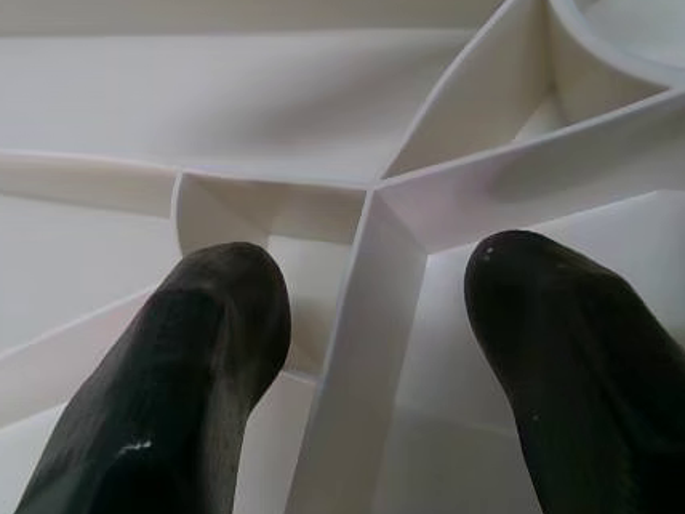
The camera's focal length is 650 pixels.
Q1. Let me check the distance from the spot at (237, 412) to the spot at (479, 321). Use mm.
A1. 38 millimetres

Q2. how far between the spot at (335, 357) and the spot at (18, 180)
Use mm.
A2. 111 millimetres

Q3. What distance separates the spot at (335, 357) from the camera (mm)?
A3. 108 millimetres

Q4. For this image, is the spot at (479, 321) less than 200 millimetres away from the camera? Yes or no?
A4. Yes

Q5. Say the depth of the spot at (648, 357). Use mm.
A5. 65 millimetres

